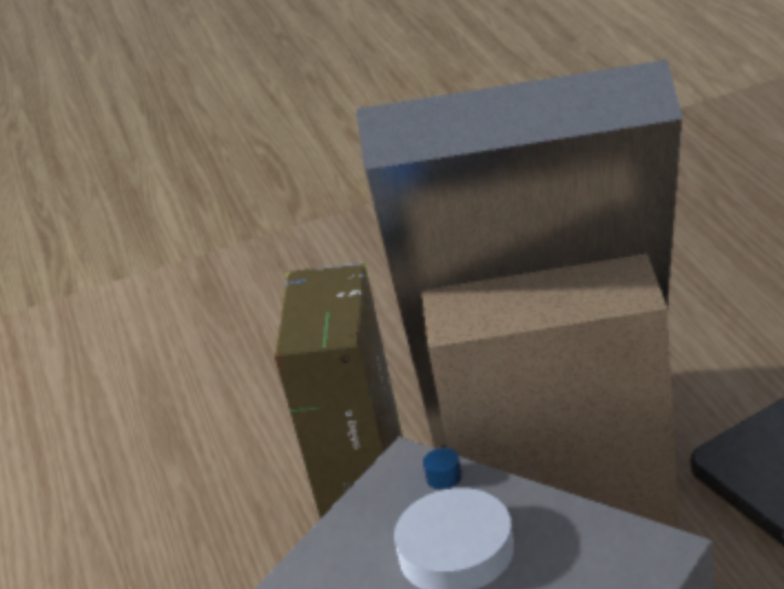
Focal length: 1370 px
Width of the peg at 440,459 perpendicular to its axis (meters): 0.013
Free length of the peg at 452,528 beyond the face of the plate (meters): 0.011
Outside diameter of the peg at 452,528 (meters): 0.039
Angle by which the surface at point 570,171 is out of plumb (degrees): 23
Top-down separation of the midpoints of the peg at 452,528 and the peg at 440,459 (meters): 0.038
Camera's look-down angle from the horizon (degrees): 34
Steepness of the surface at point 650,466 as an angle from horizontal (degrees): 90
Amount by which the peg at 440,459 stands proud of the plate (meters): 0.009
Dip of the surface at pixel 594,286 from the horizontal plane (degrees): 0
